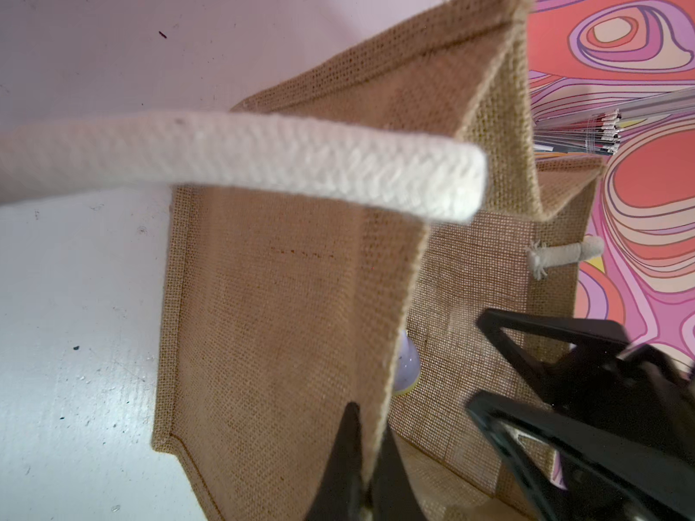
Give me the depth of the spot at pixel (109, 78).
About 201 millimetres from the camera.
Depth ordering question: the spot at pixel (563, 322) in front of the spot at pixel (557, 112) relative to the camera?
Yes
Quick one: depth of the spot at pixel (45, 103)?
Maybe 184 millimetres.
